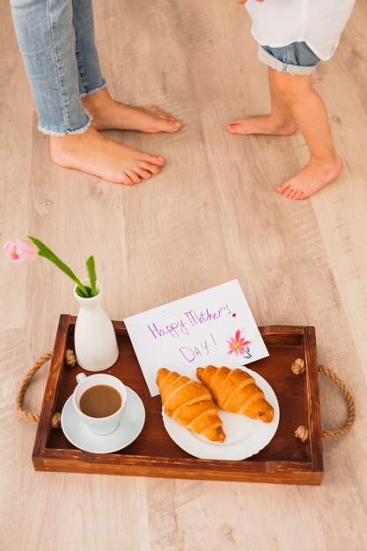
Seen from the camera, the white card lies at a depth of 1.85 meters.
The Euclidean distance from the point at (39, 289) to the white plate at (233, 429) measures 0.49 meters.
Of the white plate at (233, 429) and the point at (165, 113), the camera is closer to the white plate at (233, 429).
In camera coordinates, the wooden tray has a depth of 1.73 meters.
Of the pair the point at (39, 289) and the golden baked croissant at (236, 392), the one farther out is the point at (39, 289).
